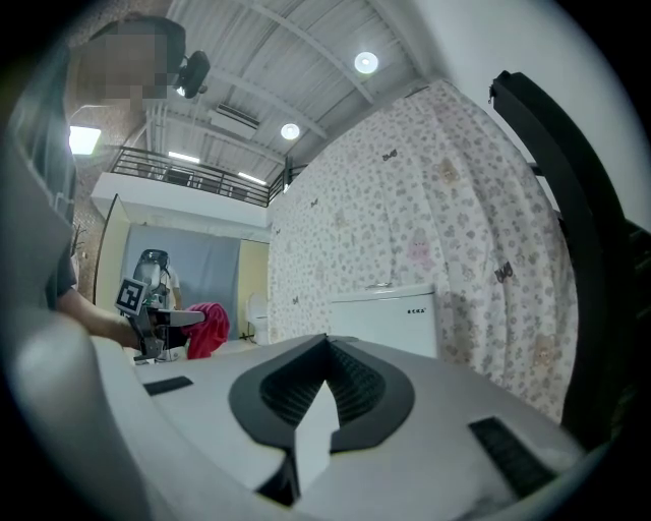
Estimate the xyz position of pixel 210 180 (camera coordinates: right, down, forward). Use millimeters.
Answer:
(-2830, -1885, 2972)

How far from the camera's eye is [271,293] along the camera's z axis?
4.659 ft

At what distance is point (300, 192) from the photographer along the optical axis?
1232 millimetres

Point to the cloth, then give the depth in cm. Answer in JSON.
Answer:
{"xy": [205, 328], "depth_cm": 26.2}

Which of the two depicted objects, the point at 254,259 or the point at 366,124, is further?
the point at 254,259

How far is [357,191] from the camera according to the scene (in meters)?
0.809

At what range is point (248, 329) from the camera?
2.290 metres

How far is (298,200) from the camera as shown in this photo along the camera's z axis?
1.240 m

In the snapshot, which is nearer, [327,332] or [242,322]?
[327,332]

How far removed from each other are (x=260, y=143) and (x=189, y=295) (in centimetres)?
481.3

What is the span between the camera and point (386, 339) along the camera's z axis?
40.0 centimetres

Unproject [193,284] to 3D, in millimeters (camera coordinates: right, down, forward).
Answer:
(-2027, 401, 1900)

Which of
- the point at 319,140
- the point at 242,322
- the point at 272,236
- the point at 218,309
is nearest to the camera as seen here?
the point at 218,309

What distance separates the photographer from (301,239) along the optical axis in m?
1.142

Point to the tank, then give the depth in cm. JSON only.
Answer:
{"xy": [385, 317], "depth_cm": 41.1}

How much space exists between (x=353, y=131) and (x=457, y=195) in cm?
81.7

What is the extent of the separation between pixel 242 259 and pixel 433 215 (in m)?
2.699

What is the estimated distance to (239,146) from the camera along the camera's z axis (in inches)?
149.98

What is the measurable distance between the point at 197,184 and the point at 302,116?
3.408m
